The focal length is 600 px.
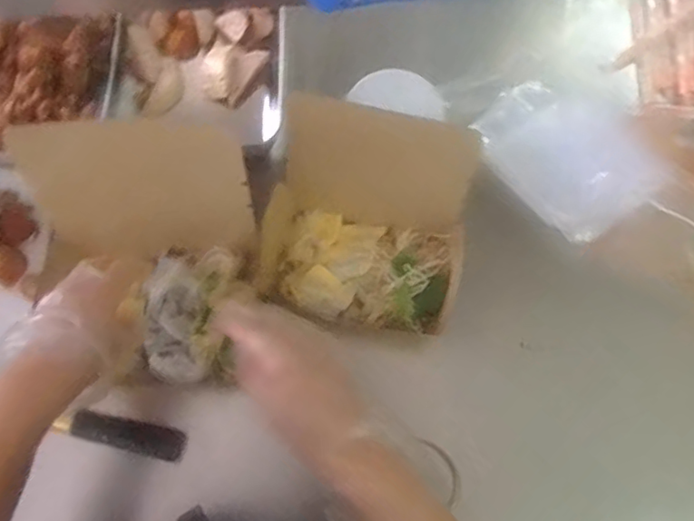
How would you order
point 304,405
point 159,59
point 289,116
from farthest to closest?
1. point 159,59
2. point 289,116
3. point 304,405

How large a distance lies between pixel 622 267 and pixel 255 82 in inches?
18.33

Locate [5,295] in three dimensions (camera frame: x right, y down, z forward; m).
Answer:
(-0.357, 0.037, 0.618)

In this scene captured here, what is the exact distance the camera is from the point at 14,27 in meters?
0.66

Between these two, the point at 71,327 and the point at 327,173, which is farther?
the point at 327,173

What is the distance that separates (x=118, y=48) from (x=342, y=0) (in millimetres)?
410

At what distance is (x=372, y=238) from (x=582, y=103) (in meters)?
0.30

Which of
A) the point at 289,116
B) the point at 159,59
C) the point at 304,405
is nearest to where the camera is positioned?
the point at 304,405

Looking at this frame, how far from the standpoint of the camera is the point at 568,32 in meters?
0.74

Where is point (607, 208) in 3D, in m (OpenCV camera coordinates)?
(0.272, -0.055, 0.644)

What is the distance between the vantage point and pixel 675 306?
26.11 inches

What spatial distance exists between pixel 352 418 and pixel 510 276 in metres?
0.36

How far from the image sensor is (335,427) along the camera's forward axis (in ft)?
1.35

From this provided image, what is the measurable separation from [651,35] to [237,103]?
1.637 feet

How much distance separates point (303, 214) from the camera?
2.140ft

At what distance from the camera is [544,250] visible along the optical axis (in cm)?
68.1

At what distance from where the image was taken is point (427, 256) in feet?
2.00

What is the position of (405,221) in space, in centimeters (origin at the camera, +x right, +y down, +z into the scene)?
(6.0, -4.0, 62.8)

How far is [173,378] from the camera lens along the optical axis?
57.8 centimetres

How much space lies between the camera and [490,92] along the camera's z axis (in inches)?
27.93

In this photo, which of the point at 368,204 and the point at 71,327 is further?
the point at 368,204

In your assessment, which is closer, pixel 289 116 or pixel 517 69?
pixel 289 116

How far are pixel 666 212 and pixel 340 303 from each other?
347 millimetres
